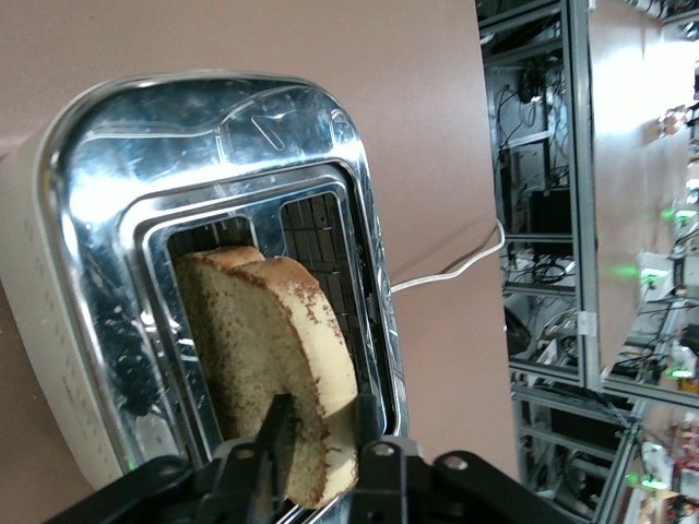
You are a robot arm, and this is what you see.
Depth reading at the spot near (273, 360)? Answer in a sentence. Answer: The camera sees the spot near (273, 360) at a depth of 15.5 centimetres.
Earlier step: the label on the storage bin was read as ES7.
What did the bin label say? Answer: ES7
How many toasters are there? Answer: There is one toaster.
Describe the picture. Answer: A robot gripper is at a slice of bread in a shiny toaster on a tan surface, with metal frames, cables and green lights to the right.
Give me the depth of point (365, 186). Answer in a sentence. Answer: The range from the camera to point (365, 186) is 22.2 centimetres.
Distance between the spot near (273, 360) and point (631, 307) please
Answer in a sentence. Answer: Between the spot near (273, 360) and point (631, 307), the distance is 182.5 centimetres.
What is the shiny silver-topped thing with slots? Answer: It is a toaster.
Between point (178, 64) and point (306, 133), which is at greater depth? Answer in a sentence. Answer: Comparing point (306, 133) and point (178, 64), the more distant object is point (178, 64).
